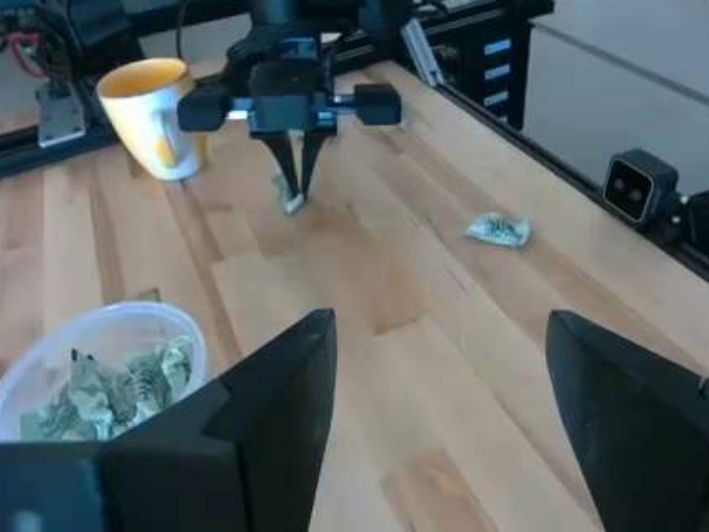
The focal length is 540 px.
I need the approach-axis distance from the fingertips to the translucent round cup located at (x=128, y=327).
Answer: about 170 millimetres
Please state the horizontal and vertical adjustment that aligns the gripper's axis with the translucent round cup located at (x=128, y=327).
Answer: left by 162 millimetres, down by 95 millimetres
